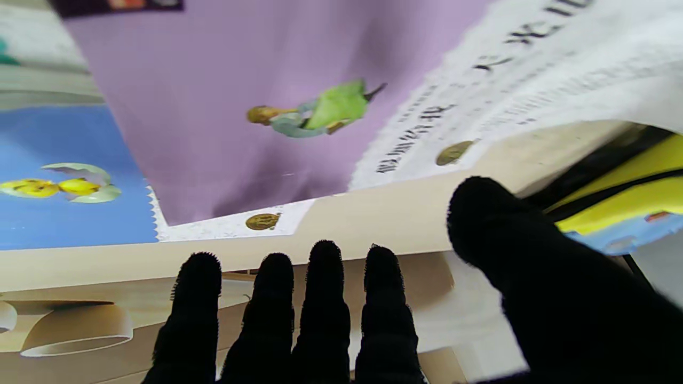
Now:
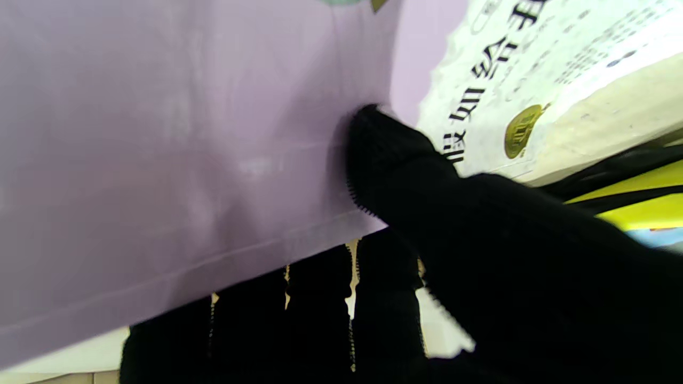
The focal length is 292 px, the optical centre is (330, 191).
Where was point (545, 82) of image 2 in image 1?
[492, 123]
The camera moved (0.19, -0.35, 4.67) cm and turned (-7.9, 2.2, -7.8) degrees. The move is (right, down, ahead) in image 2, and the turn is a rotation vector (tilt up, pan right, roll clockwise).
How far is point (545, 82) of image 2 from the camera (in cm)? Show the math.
Same point in image 1: (492, 123)
Lens distortion: small
With the camera's turn undone = (492, 123) rotated by (7.9, -2.2, 7.8) degrees = (494, 104)
Shift in x = 494 − 545 = -51 px
Pixels from centre = 494 − 330 = 164 px
Depth = (focal length × move right − pixels from centre × move ahead) / shift = (292 × 0.19 − 164 × 4.67) / (-51) = (55.48 − 765.88) / (-51) = -710.4 / (-51) = 13.9 cm
